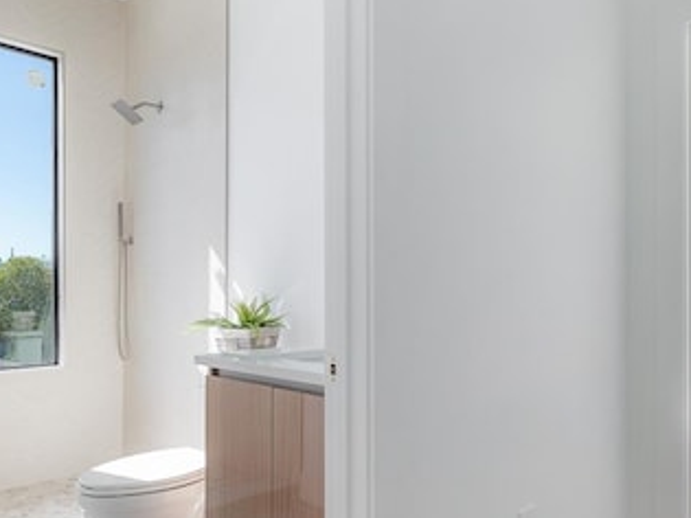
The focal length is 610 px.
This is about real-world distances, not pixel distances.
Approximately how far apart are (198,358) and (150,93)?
220 centimetres

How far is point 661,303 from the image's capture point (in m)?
2.03

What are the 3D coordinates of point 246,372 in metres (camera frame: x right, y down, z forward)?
(-0.27, 0.32, 1.70)

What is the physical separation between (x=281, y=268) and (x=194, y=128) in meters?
1.02

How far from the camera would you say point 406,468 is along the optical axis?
1211 mm

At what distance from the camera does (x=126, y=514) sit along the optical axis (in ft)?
6.29

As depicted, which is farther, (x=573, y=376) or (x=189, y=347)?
(x=189, y=347)

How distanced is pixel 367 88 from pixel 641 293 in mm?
1412

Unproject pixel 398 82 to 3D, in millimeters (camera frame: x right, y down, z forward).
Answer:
(112, -351, 1266)

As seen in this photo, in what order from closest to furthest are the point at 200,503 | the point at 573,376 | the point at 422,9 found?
the point at 422,9, the point at 573,376, the point at 200,503

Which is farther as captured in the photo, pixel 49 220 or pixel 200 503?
pixel 49 220

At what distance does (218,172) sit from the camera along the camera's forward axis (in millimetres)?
2973

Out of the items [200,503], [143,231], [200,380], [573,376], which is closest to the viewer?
[573,376]

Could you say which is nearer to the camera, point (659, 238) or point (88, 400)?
point (659, 238)

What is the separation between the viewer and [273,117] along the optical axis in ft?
8.77

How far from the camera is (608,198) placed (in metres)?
2.04

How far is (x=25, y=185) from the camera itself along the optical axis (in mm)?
3546

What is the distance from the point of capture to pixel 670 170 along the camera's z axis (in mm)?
2040

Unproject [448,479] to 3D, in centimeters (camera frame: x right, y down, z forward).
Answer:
(23, 50, 131)

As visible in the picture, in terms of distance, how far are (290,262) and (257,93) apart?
0.77m

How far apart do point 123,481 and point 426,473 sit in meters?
1.14

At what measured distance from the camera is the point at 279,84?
2.65 meters

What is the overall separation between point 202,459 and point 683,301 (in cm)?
176
